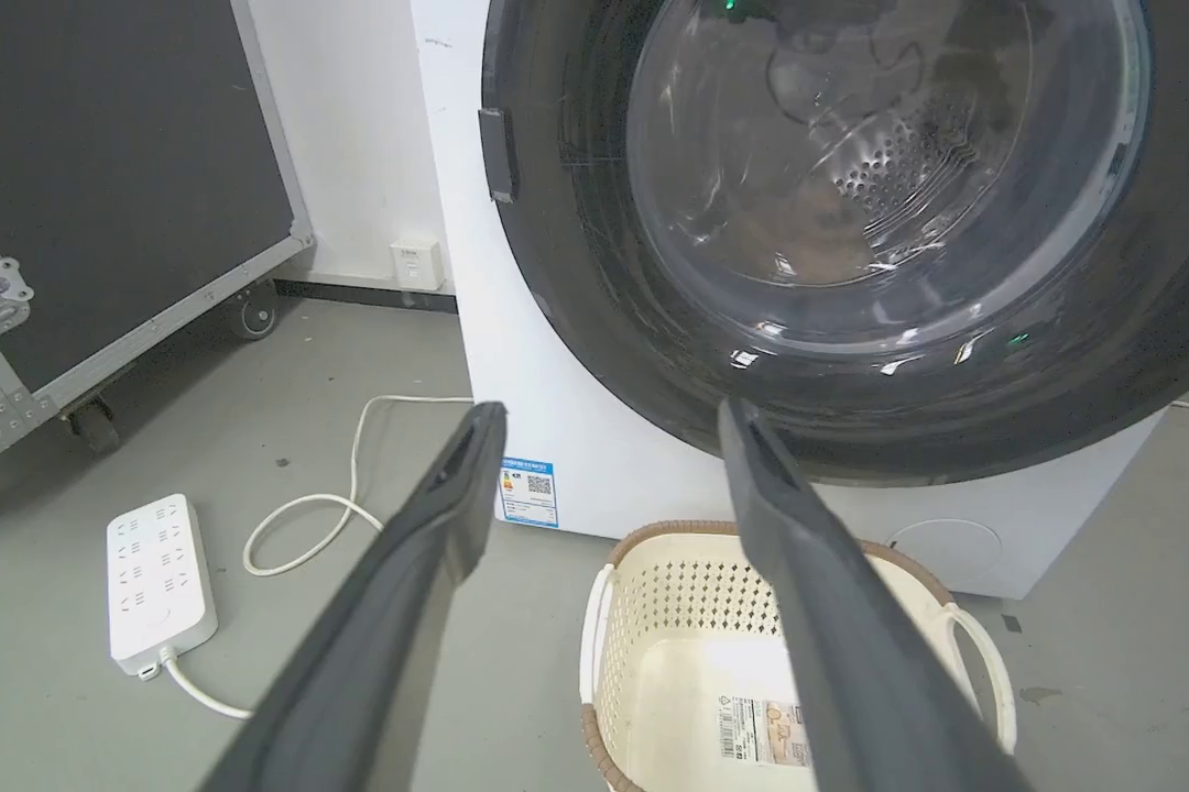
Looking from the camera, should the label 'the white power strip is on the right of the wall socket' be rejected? Yes.
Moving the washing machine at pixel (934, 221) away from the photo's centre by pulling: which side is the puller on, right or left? Right.
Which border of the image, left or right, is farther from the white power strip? Right.
